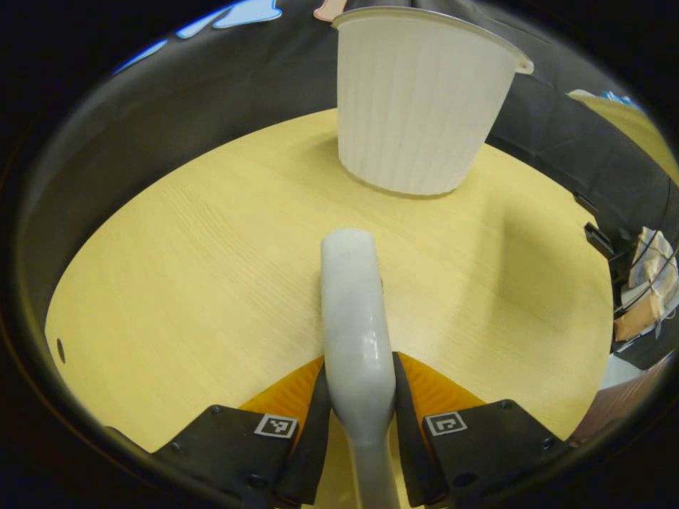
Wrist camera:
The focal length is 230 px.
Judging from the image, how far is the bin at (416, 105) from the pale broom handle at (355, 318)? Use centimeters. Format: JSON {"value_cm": 20.0}
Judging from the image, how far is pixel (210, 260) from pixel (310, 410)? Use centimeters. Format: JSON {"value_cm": 18.1}
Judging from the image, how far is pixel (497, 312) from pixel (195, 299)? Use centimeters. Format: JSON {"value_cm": 27.7}
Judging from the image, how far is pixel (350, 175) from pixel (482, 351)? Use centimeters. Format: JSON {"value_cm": 27.0}
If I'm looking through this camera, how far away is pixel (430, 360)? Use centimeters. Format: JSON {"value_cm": 14.5}
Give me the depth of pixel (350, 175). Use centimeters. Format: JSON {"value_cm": 28.1}
